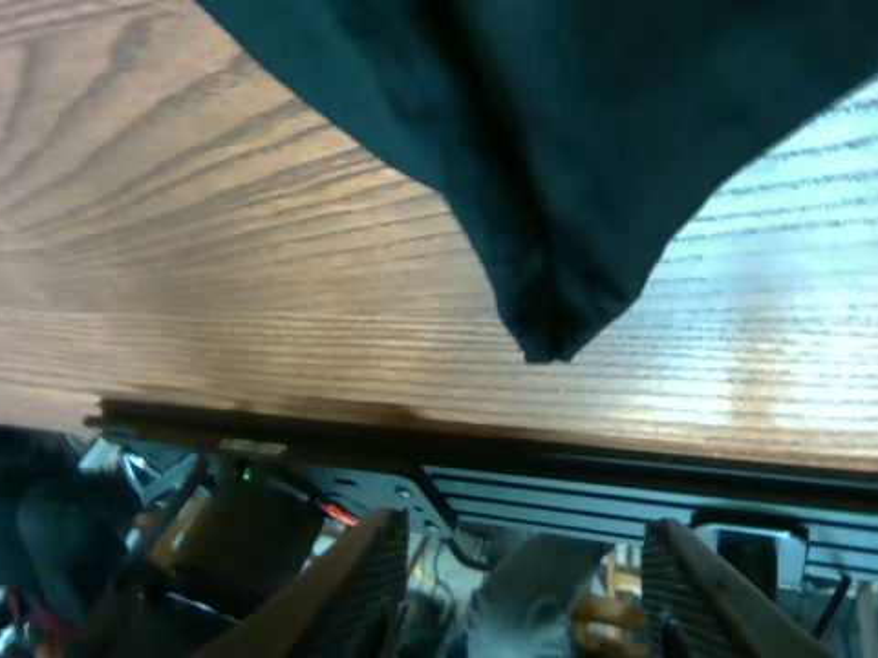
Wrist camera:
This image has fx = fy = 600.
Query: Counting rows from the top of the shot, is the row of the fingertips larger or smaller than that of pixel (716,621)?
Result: smaller
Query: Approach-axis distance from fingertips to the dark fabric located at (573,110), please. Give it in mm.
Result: around 86 mm
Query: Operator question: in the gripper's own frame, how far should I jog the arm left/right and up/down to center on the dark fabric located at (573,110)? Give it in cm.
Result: right: 1.1 cm / up: 5.6 cm
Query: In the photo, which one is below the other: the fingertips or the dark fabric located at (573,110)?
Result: the fingertips
